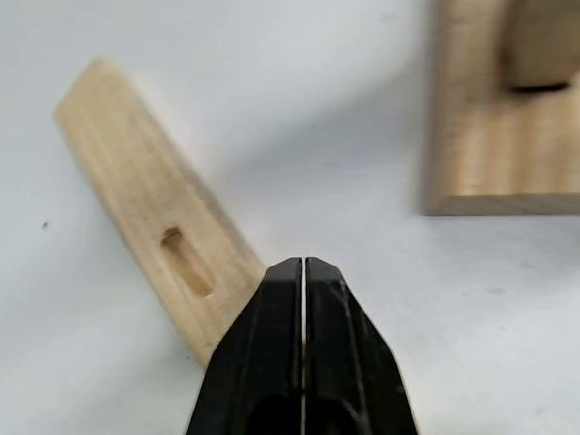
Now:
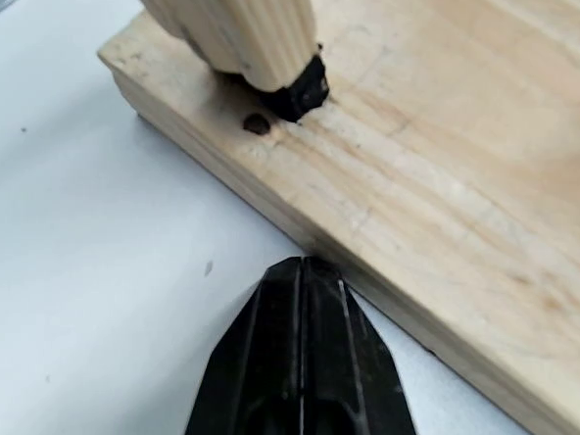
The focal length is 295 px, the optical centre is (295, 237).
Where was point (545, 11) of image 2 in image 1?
out of view
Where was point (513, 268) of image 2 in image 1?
out of view
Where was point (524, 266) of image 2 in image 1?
out of view
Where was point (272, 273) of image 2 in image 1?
on the gripper
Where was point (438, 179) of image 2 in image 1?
out of view
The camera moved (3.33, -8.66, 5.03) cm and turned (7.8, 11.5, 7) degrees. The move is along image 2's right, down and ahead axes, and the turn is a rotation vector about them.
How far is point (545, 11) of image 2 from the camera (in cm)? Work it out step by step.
In image 1: out of view, so can't triangulate
Depth by eye ≈ 9.6 cm
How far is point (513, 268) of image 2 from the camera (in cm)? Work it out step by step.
In image 1: out of view, so can't triangulate
Depth by eye ≈ 6.8 cm
